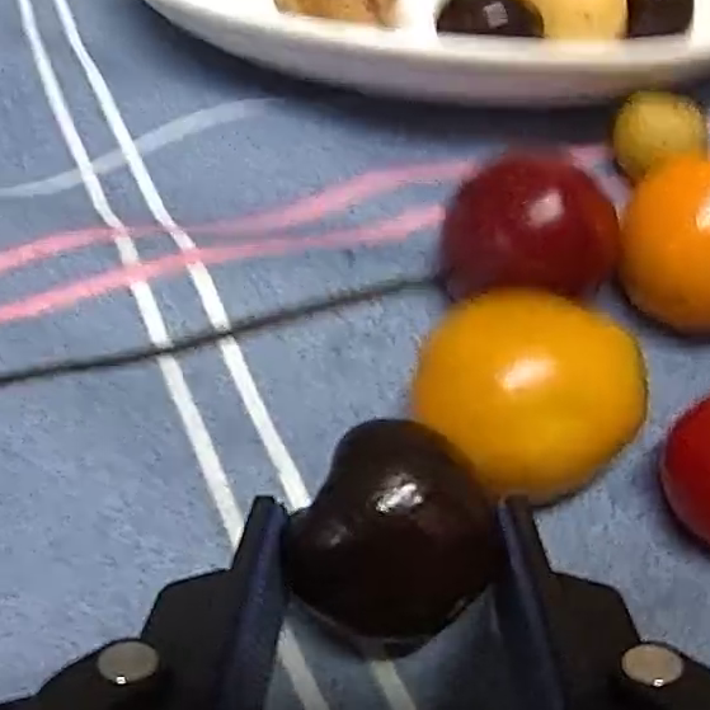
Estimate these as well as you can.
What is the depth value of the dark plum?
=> 10.5 centimeters.
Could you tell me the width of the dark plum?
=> 3.2 centimeters.
